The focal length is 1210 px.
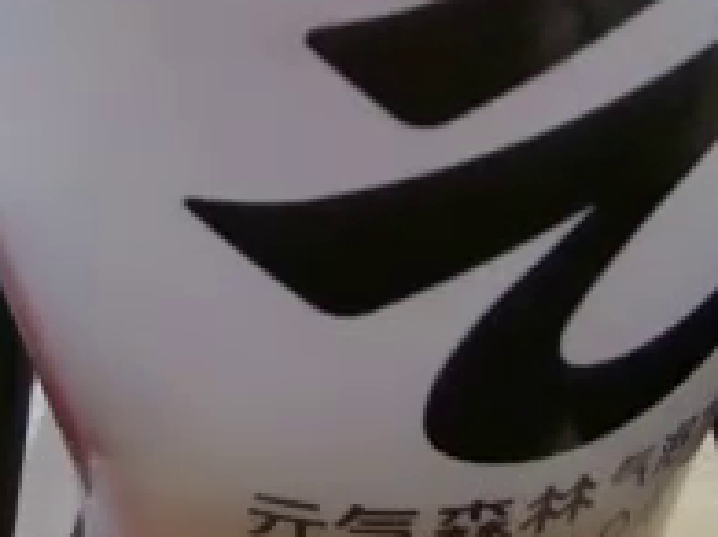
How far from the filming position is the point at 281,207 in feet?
0.220

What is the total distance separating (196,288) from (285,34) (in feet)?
0.062

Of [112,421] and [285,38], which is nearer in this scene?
[285,38]

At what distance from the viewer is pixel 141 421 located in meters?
0.083

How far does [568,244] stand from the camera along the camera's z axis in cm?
7.1

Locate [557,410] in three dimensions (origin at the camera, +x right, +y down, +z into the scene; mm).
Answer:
(13, 9, 81)

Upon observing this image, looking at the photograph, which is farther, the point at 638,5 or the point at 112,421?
the point at 112,421

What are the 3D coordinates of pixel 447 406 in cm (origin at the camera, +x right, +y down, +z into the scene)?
(0.5, 0.9, 7.8)

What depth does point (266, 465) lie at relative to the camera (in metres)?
0.082

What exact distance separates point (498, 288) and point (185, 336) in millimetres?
20

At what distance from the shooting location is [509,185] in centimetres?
6.7

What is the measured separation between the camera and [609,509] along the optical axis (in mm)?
91

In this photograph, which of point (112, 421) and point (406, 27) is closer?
point (406, 27)

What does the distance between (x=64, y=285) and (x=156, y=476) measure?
17 millimetres

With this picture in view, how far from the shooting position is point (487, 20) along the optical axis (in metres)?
0.060

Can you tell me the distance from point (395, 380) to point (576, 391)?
1.2cm

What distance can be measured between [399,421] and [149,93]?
0.028 metres

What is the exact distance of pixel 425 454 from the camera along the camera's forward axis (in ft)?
0.265

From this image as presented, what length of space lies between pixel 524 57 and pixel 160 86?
19 millimetres

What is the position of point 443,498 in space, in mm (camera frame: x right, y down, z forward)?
(5, 15, 84)

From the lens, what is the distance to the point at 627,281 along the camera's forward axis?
7.5cm
